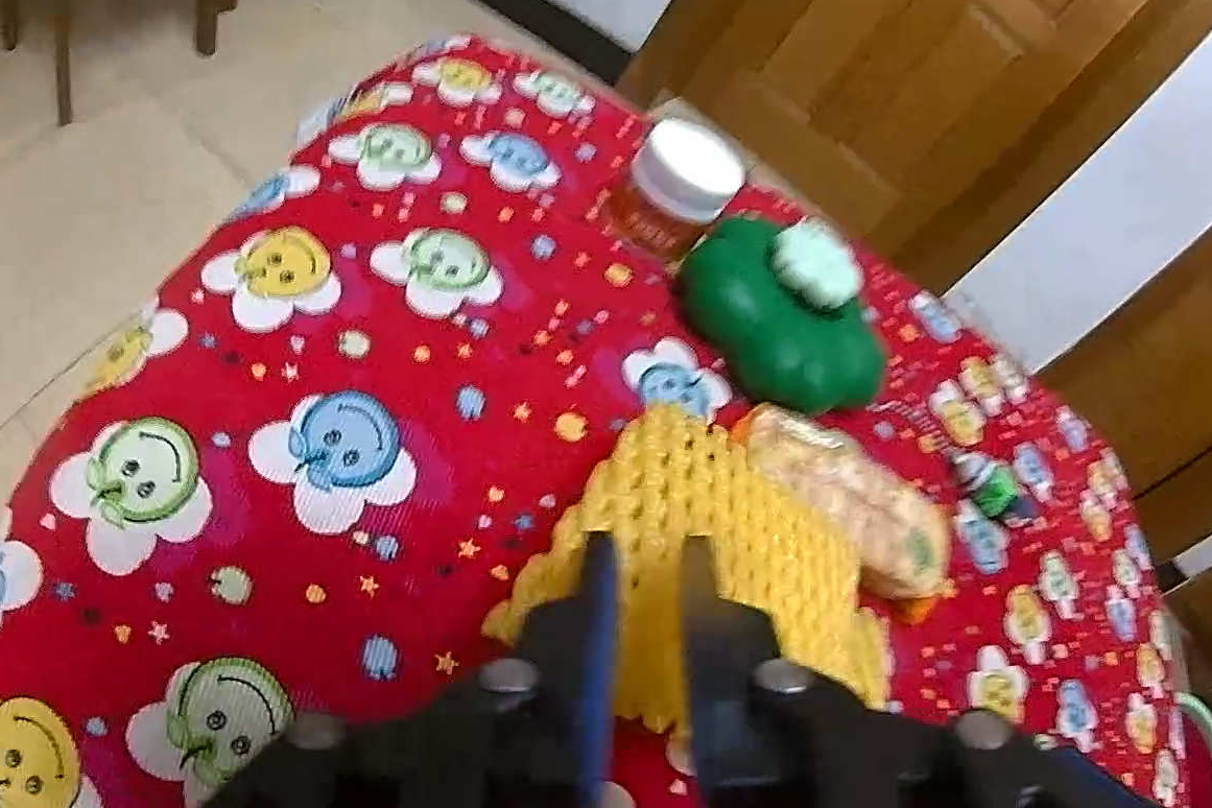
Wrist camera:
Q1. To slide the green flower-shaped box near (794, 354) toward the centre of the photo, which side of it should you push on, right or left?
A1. right

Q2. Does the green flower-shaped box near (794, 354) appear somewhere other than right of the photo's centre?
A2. no

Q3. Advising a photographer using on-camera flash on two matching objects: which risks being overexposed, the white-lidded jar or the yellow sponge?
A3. the yellow sponge

